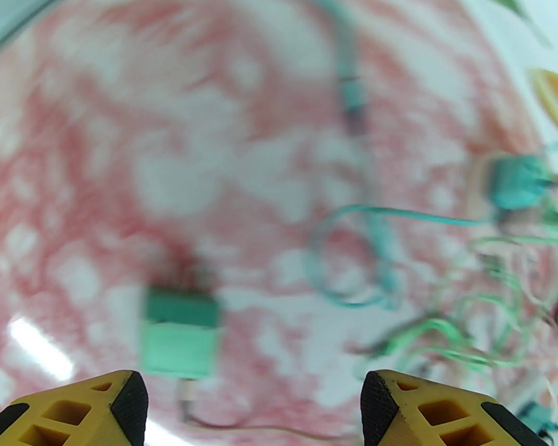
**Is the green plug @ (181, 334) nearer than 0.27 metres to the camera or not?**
yes

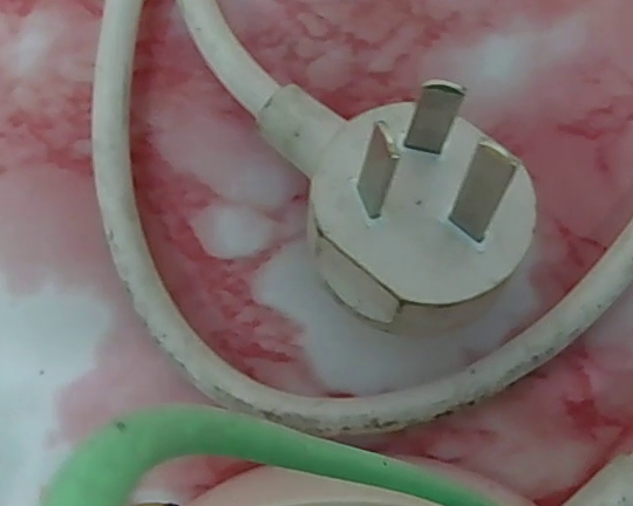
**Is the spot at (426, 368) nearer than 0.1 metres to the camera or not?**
no

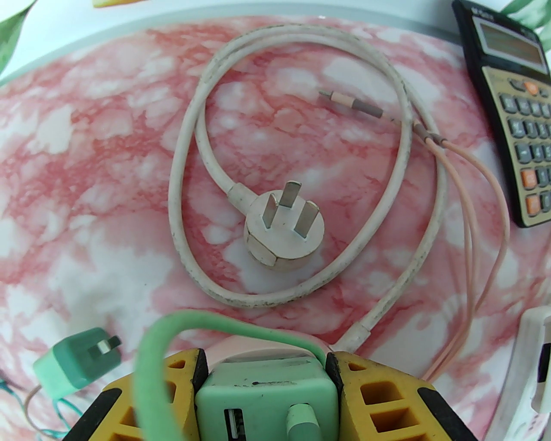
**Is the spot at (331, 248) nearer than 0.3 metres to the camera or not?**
yes

